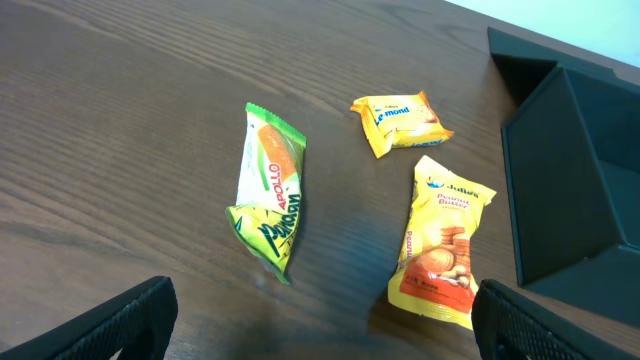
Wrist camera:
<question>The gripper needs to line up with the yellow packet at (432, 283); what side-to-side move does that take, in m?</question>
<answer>From here, 0.07 metres to the right.</answer>
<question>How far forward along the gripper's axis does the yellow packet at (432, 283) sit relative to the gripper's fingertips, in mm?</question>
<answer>That'd be 80 millimetres.</answer>
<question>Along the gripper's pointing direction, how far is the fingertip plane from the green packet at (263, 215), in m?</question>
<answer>Looks like 0.10 metres.</answer>
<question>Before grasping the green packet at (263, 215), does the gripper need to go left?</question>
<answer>yes</answer>
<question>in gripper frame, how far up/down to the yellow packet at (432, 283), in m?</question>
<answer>Move 0.07 metres down.</answer>
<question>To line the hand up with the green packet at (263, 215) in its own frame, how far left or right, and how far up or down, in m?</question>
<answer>Move 0.03 metres to the left and 0.03 metres down.</answer>
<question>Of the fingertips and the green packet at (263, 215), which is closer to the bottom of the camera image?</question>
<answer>The fingertips are nearer the bottom of the camera image than the green packet at (263, 215).</answer>
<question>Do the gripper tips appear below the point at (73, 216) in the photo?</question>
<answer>Yes.</answer>
